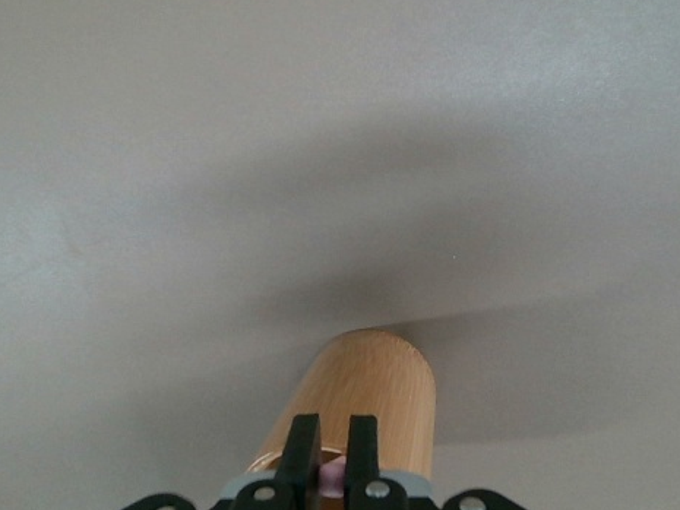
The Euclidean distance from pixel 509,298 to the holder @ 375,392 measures 0.11 m.
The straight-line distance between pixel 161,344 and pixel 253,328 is 0.07 m.
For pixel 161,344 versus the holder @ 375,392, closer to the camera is the holder @ 375,392.
